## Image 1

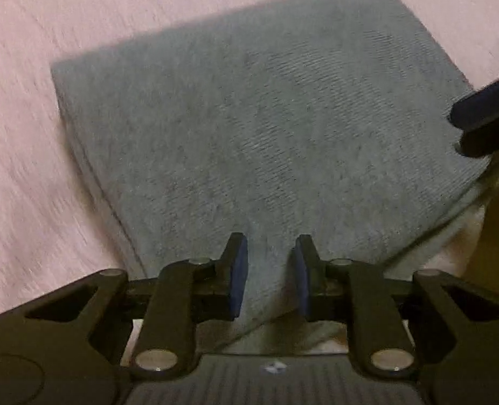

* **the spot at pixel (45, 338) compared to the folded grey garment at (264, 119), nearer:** the spot at pixel (45, 338)
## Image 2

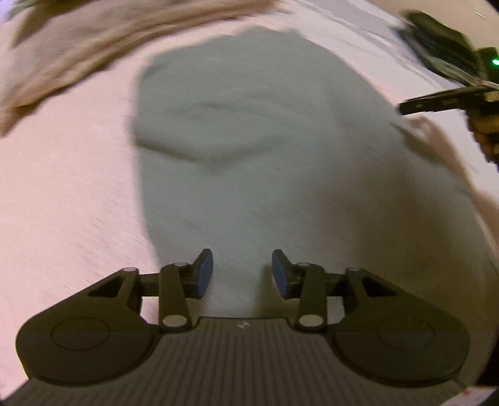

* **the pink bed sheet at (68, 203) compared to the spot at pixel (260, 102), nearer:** the pink bed sheet at (68, 203)
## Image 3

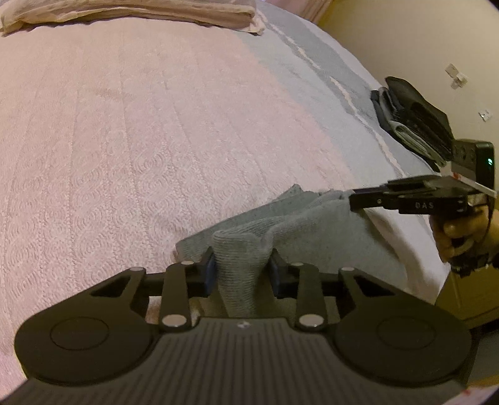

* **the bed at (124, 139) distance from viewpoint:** 21.0cm
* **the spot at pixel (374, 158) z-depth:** 42.1cm
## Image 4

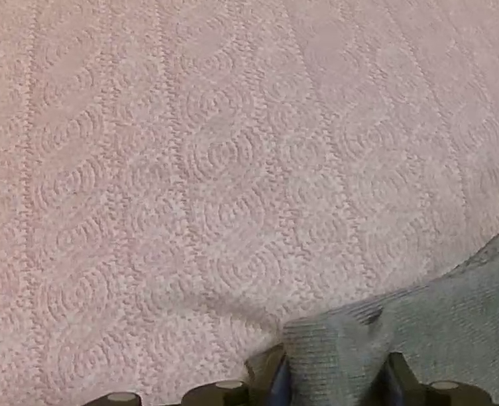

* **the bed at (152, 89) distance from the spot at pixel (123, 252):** 7.0cm
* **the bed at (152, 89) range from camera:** 19.8cm
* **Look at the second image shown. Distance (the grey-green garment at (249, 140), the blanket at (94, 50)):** 32.5cm
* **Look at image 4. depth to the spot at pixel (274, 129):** 20.1cm
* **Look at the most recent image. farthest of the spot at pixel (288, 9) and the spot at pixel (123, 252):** the spot at pixel (288, 9)
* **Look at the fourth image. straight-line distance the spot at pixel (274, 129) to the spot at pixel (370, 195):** 4.7cm
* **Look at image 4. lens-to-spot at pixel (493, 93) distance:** 24.7cm
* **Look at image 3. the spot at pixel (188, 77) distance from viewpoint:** 31.1cm
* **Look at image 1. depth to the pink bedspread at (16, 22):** 21.4cm
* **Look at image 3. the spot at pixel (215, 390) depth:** 3.8cm
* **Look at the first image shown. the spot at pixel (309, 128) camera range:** 18.5cm
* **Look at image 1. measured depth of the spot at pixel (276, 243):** 16.4cm
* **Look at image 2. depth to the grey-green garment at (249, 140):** 23.8cm
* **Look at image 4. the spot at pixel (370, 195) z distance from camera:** 19.6cm
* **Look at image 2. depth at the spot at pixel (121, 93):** 27.1cm
